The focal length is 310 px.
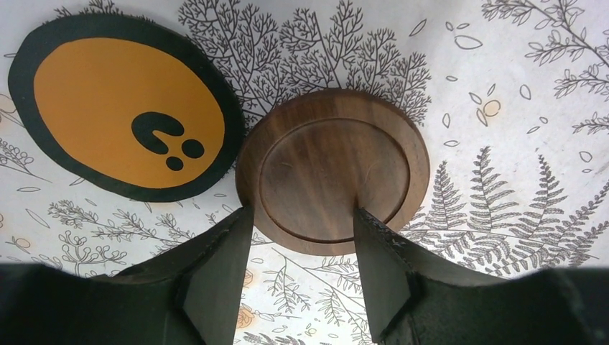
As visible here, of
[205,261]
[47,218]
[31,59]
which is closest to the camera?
[205,261]

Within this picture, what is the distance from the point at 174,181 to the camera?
0.478ft

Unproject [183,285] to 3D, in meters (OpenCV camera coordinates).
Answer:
(-0.025, 0.023, 0.064)

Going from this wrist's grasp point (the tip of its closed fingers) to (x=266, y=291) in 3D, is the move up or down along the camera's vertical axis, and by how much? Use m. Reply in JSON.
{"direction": "down", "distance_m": 0.053}

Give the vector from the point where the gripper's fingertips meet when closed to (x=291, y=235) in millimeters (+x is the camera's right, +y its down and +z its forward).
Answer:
(-5, 12, 10)

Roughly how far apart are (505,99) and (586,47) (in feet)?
0.10

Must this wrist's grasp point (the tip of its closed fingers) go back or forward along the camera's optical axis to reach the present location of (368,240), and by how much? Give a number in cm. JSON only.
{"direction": "back", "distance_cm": 3.9}

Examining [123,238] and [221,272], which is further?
[123,238]

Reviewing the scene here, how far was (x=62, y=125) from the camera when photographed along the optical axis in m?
0.13

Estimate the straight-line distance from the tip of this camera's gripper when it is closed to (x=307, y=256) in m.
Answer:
0.04

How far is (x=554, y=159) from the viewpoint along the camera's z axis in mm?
147

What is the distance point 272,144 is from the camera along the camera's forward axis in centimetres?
13.2

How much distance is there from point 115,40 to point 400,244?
124 mm

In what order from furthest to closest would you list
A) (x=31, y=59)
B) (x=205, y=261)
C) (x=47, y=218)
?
(x=47, y=218) → (x=31, y=59) → (x=205, y=261)

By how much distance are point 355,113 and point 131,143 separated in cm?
9.8

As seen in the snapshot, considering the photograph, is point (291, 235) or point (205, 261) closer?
point (205, 261)

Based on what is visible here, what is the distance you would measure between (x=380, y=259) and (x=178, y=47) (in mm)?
104

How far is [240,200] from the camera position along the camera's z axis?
0.15 meters

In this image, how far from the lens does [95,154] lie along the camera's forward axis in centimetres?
13.7

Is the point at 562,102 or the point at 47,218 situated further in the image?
the point at 47,218

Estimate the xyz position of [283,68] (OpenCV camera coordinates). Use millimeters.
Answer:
(-9, -42, 122)

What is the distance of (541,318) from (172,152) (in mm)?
137

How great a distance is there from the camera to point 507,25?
0.12 metres

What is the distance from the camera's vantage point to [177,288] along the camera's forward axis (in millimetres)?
61

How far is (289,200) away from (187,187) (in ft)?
0.16

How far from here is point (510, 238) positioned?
0.17 meters

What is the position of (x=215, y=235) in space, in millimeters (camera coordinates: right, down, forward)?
(-30, 20, 103)
